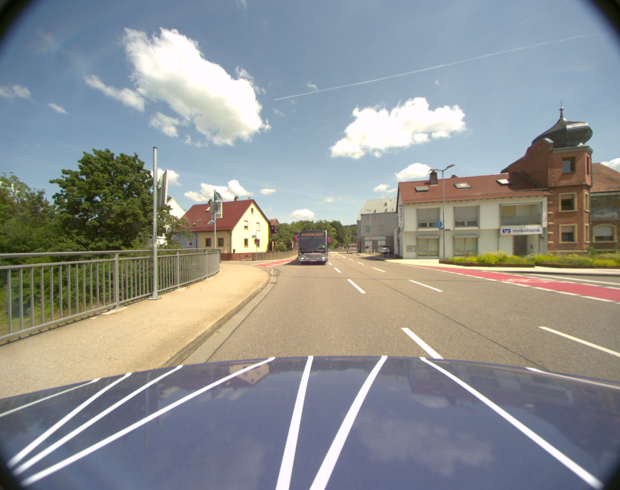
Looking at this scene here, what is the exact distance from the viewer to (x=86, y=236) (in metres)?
18.8

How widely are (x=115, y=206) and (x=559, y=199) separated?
129 ft

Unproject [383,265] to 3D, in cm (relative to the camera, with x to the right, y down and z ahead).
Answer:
(628, 156, 1887)

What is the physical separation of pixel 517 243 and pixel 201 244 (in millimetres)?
38566

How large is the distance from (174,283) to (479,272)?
51.3 ft

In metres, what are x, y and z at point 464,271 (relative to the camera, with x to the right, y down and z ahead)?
(9.37, 1.48, 13.29)

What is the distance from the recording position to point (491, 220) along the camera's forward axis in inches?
833

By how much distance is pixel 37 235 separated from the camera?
2184cm

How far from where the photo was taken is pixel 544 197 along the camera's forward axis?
65.1 ft

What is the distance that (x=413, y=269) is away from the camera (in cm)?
1491

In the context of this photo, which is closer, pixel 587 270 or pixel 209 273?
pixel 209 273

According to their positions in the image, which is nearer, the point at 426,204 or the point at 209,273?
the point at 209,273

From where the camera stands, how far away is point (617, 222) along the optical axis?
64.2 ft

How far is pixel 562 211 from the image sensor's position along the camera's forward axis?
19.8m

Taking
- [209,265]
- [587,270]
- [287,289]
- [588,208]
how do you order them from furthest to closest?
[588,208] > [587,270] > [209,265] > [287,289]

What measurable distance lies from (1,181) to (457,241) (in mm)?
52484

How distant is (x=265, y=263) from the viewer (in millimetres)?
23849

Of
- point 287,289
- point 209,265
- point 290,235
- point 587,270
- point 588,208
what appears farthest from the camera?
point 290,235

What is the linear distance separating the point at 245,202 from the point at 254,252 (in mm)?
7877

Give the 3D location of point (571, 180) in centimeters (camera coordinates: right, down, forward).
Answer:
(2311, -597, 1931)

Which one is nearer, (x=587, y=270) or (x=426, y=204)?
(x=587, y=270)

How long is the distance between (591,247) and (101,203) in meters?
44.5

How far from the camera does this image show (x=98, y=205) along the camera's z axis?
18.6 m
